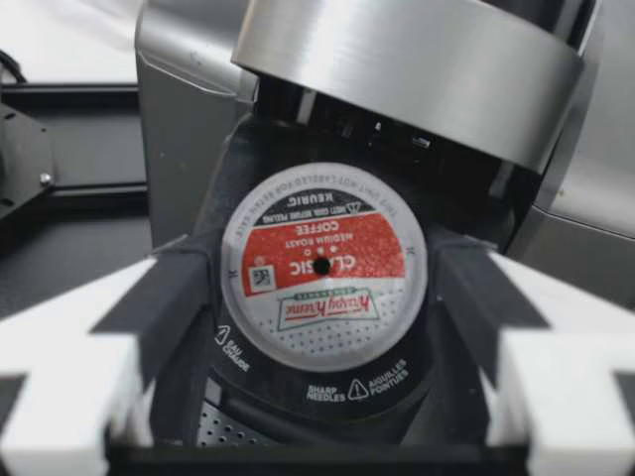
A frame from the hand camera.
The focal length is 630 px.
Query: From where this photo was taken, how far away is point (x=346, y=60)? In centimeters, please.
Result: 14.7 centimeters.
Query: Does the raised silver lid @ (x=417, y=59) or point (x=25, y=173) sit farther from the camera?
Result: Point (x=25, y=173).
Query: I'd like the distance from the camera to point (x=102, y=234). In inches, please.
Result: 22.3 inches.
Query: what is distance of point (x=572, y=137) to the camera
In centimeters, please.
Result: 23.8 centimeters.
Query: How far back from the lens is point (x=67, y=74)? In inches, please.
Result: 28.3 inches.
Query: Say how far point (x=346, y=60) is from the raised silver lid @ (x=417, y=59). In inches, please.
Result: 0.6 inches.
